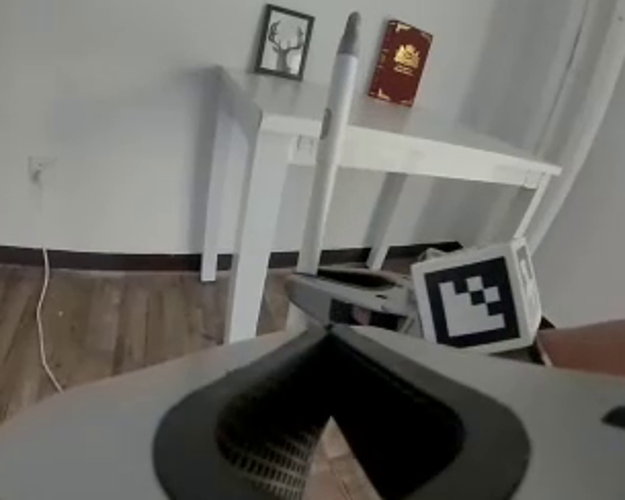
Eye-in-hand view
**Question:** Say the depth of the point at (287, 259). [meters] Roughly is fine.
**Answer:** 1.3

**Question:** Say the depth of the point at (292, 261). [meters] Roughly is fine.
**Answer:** 1.3

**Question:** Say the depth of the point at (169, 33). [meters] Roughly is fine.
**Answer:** 0.6

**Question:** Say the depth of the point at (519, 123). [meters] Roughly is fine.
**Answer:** 1.3

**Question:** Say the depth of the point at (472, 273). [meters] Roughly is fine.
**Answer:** 0.2

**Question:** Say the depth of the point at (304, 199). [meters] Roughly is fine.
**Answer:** 1.1

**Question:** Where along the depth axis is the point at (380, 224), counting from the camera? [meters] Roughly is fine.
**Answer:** 1.3

